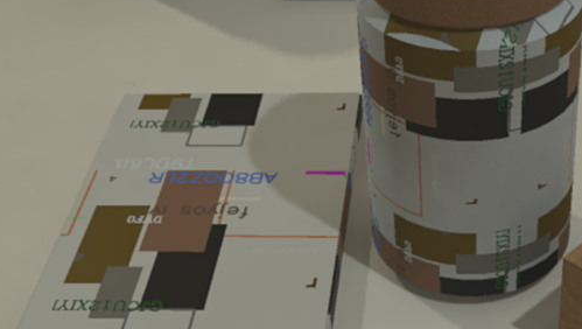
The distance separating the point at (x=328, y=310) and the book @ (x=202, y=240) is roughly 7 cm.
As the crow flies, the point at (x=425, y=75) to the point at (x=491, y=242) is 8 cm.
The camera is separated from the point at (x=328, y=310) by 42 cm.
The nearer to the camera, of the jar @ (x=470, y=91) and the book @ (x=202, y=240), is the jar.
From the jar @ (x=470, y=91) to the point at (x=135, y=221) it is 17 cm.
